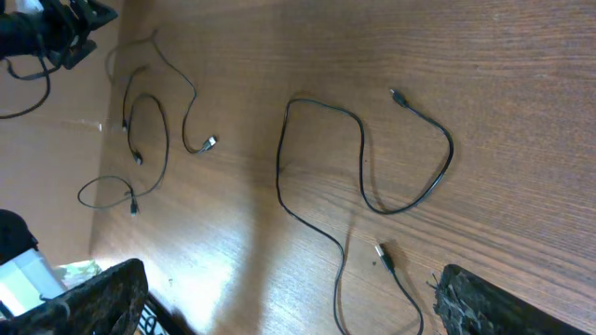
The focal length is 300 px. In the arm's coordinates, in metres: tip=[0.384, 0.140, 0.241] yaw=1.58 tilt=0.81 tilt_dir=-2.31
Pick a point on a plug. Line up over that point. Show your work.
Plug: at (398, 97)
Going straight down, the gripper lands at: (454, 221)
Offset right in the image: about -0.051 m
Offset up in the image: about 0.132 m
Image right, in the arm's axes = (cos(yaw), sin(yaw)) = (cos(1.58), sin(1.58)) = (-0.009, 1.000)
Image up, in the arm's axes = (-sin(yaw), cos(yaw)) = (-1.000, -0.009)
Move = offset right * image right + offset up * image up = -0.051 * (-0.009, 1.000) + 0.132 * (-1.000, -0.009) = (-0.132, -0.052) m
Goal = tip + move = (0.384, 0.140) + (-0.132, -0.052) = (0.252, 0.088) m
Length of the move = sqrt((-0.132)^2 + (-0.052)^2) = 0.142 m
Lined up before the move (within 0.02 m)? 0.142 >= 0.02, so no
